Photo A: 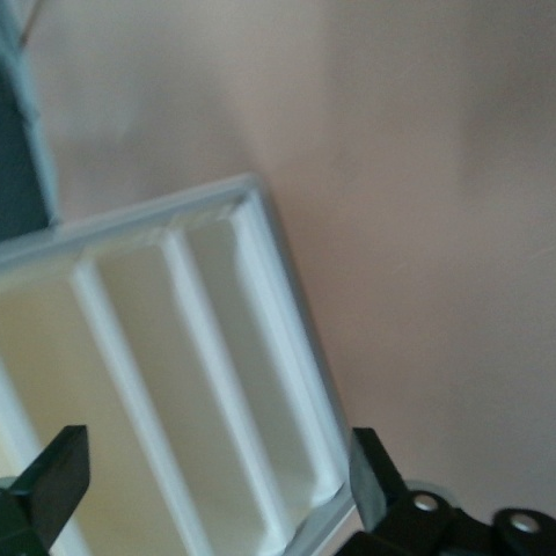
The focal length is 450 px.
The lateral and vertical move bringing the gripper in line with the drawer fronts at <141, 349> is 0.06 meters left and 0.01 meters up.
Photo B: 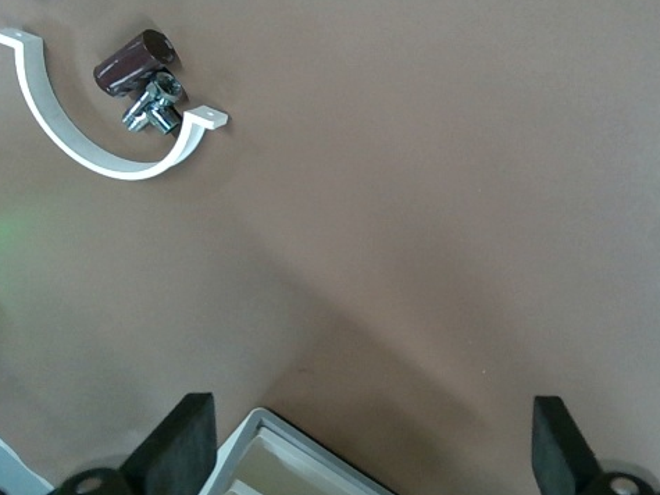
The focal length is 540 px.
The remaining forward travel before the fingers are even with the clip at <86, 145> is 0.33 meters.
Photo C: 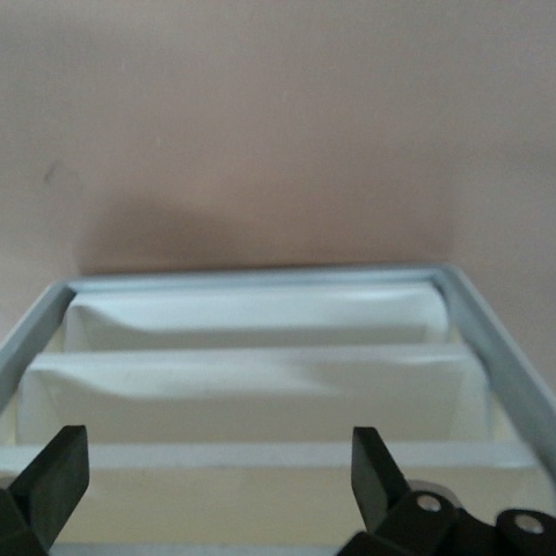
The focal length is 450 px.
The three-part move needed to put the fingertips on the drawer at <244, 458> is 0.01 meters right, 0.01 meters down and 0.02 meters forward.
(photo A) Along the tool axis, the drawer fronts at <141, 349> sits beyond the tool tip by 0.12 meters.
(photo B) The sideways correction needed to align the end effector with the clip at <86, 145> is 0.28 meters left.
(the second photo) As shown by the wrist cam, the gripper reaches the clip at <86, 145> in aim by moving up.
